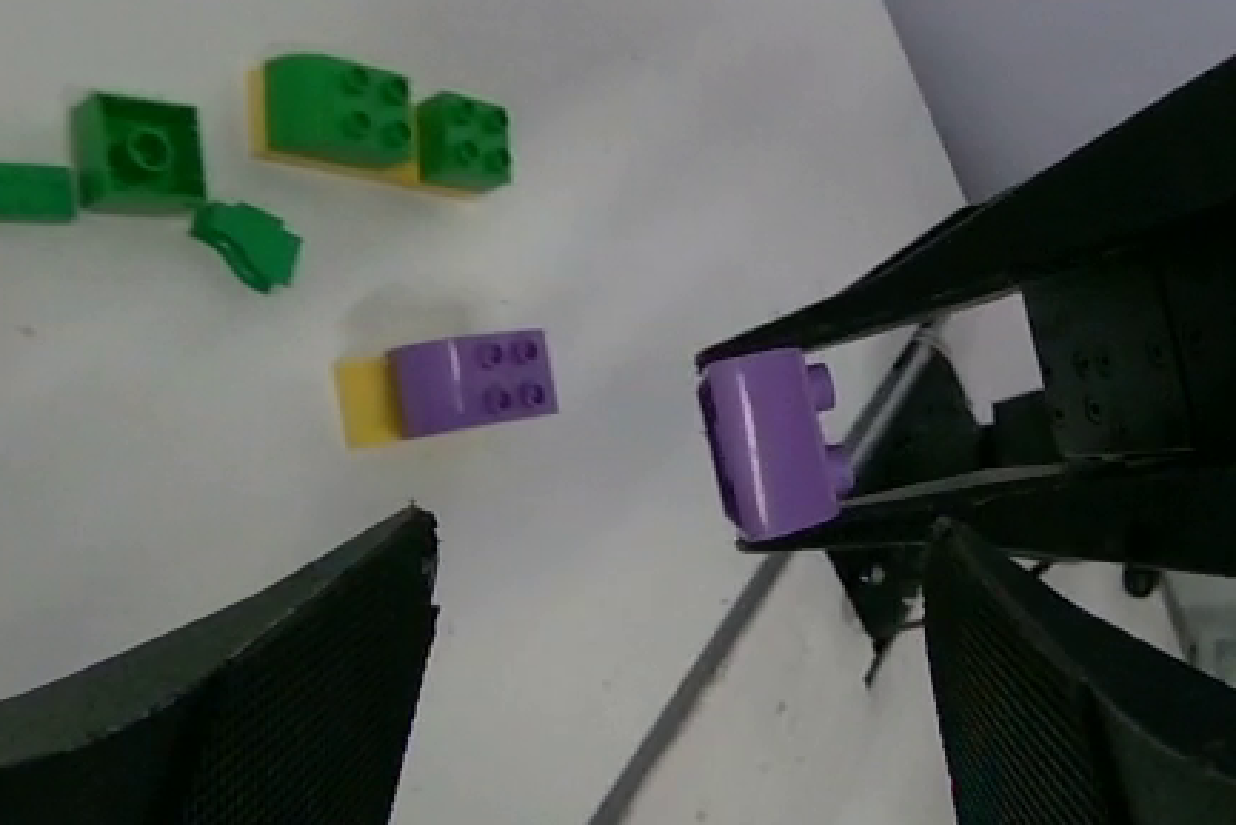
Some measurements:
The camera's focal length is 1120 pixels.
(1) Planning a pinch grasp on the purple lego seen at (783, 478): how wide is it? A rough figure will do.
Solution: approximately 0.02 metres
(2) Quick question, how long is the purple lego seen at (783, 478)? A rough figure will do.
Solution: approximately 0.03 metres
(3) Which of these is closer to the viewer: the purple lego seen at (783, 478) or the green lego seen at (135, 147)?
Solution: the purple lego
